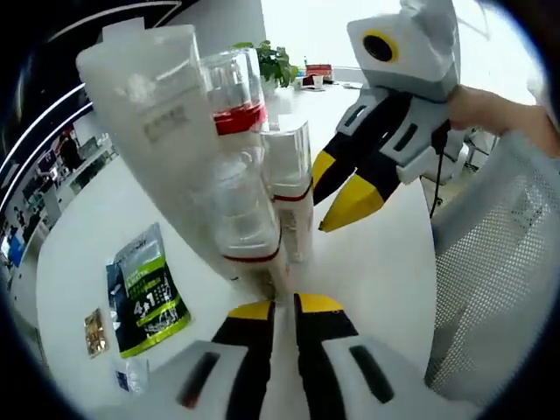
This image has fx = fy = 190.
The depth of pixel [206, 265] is 17.0 cm.
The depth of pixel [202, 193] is 7.3 cm.
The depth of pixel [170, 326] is 12.1 cm.
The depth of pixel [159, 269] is 16.8 cm.
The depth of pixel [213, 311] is 13.5 cm.
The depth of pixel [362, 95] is 13.1 cm.
